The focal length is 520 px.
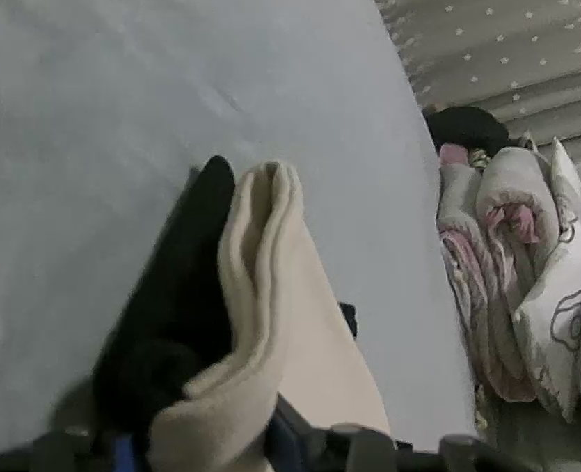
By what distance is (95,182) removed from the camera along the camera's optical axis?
144 millimetres

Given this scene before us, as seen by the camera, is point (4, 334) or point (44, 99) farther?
point (44, 99)

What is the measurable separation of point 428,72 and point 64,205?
8.546ft

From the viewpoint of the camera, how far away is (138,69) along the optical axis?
177 mm

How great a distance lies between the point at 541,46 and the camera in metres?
2.282

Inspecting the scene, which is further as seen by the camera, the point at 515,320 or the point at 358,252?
the point at 515,320

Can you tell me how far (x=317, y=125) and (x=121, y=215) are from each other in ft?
0.826

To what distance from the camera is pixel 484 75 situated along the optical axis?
7.943 ft

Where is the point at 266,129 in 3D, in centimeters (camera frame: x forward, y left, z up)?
(27.9, 1.2, 5.9)

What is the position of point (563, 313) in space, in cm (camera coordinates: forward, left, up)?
(99.8, -59.7, -15.2)

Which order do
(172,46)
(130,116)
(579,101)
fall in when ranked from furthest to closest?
(579,101) > (172,46) > (130,116)

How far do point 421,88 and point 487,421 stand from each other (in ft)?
6.110

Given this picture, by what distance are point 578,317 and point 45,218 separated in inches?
45.25

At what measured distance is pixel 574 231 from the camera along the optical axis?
110.2 centimetres

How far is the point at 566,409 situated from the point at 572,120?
6.168 ft

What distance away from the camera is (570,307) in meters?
1.005

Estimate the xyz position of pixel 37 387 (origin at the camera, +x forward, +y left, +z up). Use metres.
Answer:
(0.107, 0.059, -0.035)

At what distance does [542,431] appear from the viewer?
3.532ft

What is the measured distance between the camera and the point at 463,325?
1.106 meters

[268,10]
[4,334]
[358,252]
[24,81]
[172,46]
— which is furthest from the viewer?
[358,252]

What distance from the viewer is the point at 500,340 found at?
1.095 meters

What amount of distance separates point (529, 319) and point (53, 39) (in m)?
1.035

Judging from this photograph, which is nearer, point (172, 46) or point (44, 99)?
point (44, 99)
